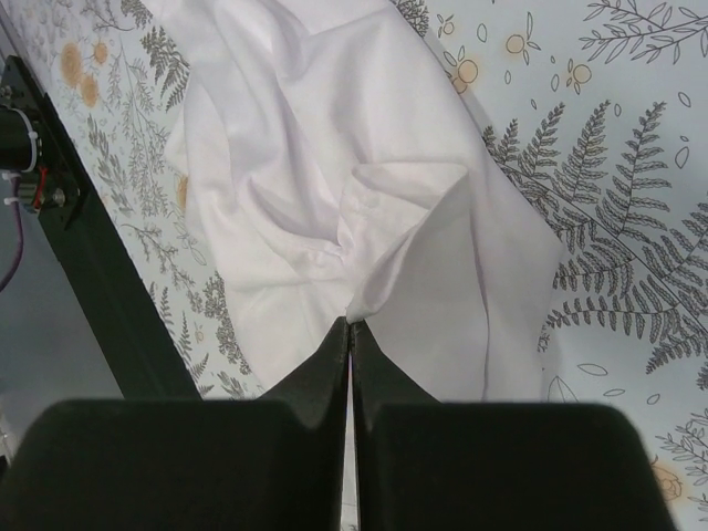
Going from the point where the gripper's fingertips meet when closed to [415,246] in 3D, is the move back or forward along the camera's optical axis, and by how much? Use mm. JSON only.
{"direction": "forward", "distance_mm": 27}

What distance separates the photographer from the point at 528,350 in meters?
0.209

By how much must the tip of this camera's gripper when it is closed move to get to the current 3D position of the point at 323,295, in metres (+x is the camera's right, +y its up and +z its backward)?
(-0.016, 0.004, -0.102)

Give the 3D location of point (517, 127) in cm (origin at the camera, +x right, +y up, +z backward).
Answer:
(7.8, 6.8, -20.6)

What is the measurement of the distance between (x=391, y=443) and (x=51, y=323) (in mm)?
629

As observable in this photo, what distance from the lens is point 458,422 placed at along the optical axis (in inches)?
1.29

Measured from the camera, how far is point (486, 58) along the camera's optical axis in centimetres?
20.9

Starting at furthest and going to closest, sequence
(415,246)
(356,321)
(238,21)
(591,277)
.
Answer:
(238,21) > (591,277) > (415,246) > (356,321)

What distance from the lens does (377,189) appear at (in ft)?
0.681

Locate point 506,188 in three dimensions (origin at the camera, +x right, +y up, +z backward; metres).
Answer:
(0.070, 0.038, -0.201)

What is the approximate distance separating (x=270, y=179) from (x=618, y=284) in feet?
0.572

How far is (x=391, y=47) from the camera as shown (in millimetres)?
212

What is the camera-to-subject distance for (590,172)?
19.2 cm

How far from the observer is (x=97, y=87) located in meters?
0.396

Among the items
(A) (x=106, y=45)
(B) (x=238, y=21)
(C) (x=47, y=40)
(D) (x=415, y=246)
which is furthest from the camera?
(C) (x=47, y=40)

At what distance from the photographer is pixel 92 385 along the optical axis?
0.493 m

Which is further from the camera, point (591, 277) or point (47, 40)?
point (47, 40)

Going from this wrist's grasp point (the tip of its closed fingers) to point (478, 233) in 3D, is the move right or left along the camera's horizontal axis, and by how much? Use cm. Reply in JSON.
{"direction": "right", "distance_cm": 5.9}

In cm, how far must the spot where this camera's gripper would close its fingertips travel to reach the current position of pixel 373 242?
7.1

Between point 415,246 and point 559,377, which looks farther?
point 559,377

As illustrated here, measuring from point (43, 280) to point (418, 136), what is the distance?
52.3 cm

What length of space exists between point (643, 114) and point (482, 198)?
0.072 m

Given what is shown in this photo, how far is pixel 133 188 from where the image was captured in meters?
0.389

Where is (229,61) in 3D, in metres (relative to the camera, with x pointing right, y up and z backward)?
(-0.076, 0.128, -0.264)

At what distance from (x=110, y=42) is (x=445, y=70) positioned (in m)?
0.318

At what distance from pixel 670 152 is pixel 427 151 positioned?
101mm

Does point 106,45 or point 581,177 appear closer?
point 581,177
